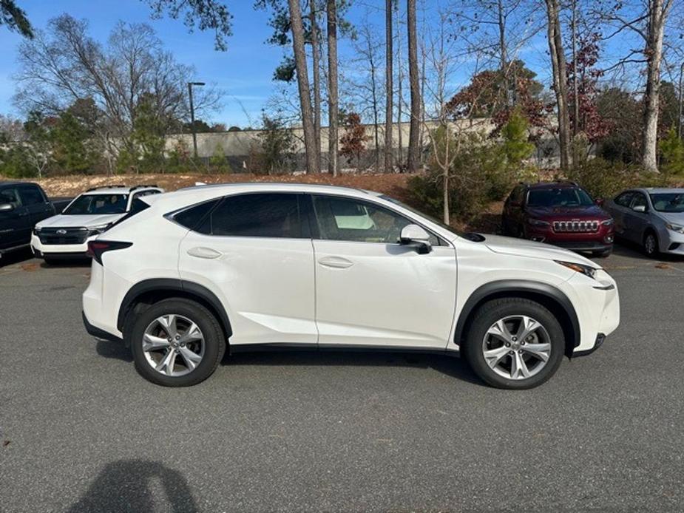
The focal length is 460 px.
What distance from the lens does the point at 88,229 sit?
364 inches

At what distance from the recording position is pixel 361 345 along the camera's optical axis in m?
3.80

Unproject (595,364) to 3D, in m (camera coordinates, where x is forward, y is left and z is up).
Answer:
(4.25, -2.37, -1.01)

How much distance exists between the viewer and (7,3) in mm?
17156

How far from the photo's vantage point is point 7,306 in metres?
6.67

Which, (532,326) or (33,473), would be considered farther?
(532,326)

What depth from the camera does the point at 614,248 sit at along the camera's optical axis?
1096 centimetres

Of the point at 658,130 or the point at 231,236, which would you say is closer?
the point at 231,236

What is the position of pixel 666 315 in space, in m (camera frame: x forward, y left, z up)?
(5.77, -4.11, -0.74)

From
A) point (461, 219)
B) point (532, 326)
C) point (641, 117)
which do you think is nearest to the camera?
point (532, 326)

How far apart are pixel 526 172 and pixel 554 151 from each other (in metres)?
14.1

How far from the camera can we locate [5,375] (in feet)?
13.7

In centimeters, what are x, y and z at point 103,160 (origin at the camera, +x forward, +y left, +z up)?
(2719, 1422, 572)

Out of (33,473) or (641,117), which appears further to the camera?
(641,117)

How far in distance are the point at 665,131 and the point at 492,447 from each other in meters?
31.9

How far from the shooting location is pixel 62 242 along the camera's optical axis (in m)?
9.23

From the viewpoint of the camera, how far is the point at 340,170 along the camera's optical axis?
2112 cm

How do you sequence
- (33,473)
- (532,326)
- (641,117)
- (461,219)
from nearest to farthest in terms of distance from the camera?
(33,473), (532,326), (461,219), (641,117)

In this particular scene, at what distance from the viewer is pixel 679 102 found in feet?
91.9

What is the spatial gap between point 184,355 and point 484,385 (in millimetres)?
2542

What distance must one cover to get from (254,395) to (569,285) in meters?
2.71

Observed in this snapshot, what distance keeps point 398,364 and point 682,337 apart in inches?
127

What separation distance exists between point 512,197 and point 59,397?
1064cm
